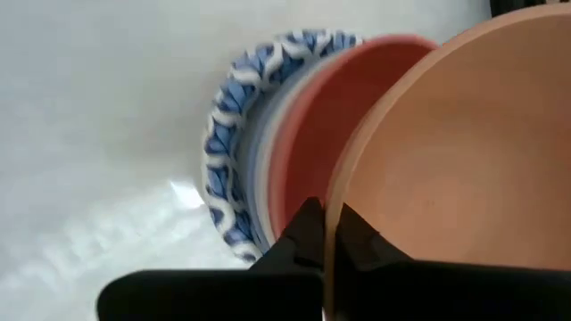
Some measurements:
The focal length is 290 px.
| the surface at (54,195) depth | 20.8 centimetres |
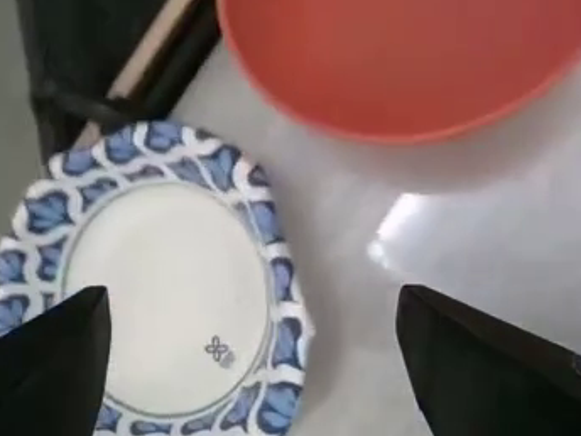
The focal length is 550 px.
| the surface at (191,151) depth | 27.4 centimetres |
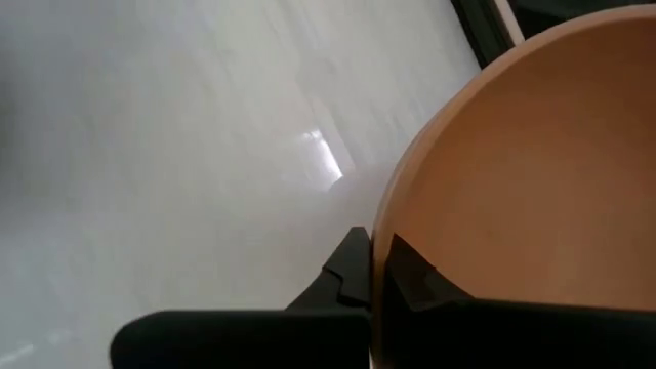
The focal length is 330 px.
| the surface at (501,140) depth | 12.4 centimetres |
